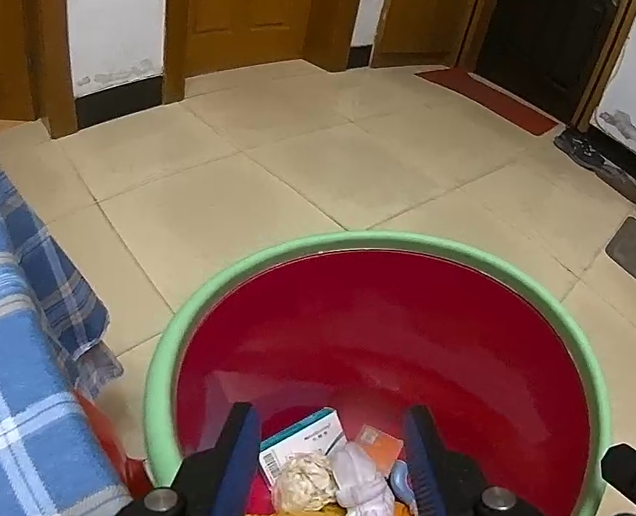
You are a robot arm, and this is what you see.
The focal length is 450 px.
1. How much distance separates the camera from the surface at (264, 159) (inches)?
approx. 54 in
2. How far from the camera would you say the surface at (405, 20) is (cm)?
approx. 215 cm
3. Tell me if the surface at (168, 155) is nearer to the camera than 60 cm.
nope
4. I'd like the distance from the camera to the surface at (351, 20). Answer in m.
approx. 1.94 m
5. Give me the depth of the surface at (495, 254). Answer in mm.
approx. 1193 mm
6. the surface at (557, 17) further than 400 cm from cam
nope
